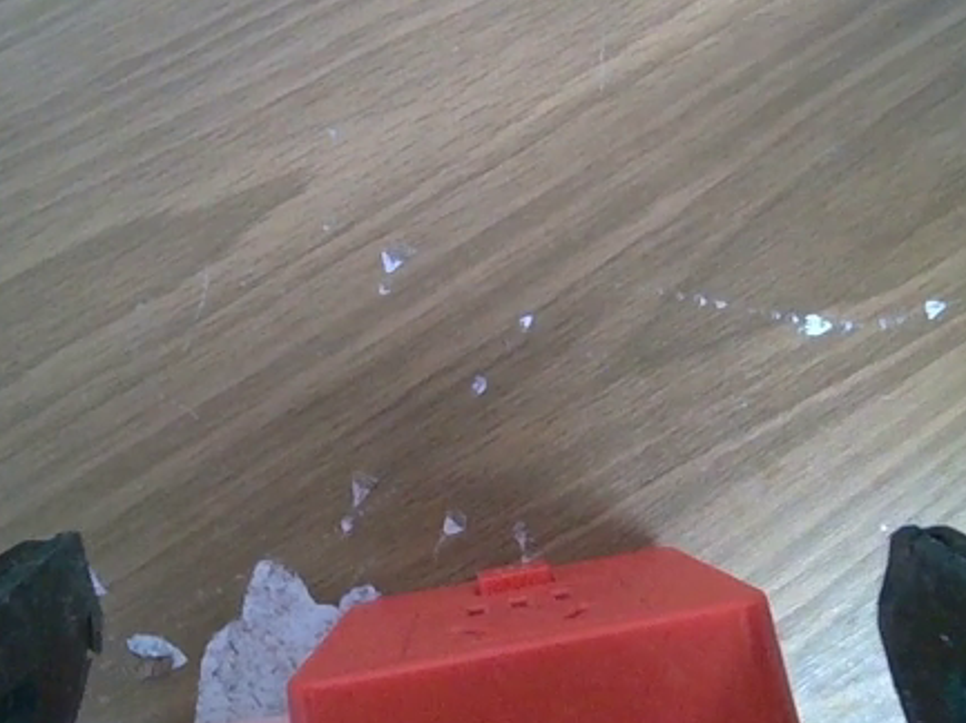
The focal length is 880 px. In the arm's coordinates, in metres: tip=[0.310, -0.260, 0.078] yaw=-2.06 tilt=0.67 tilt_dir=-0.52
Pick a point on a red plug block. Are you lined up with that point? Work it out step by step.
Red plug block: pixel (541, 690)
Spot straight below the gripper: (480, 544)
Offset right in the picture ≈ 0.006 m
Offset up in the picture ≈ -0.011 m
Picture right, in the arm's axes = (cos(yaw), sin(yaw)) = (cos(-2.06), sin(-2.06)) = (-0.470, -0.883)
Picture up, in the arm's axes = (-sin(yaw), cos(yaw)) = (0.883, -0.470)
Move = offset right × picture right + offset up × picture up = 0.006 × (-0.470, -0.883) + (-0.011) × (0.883, -0.470) = (-0.013, 0.000) m
Goal = tip + move = (0.310, -0.260) + (-0.013, 0.000) = (0.297, -0.260) m
Length of the move = √((-0.013)² + 0.000²) = 0.013 m
Lined up (within 0.02 m)? 0.013 < 0.02, so yes
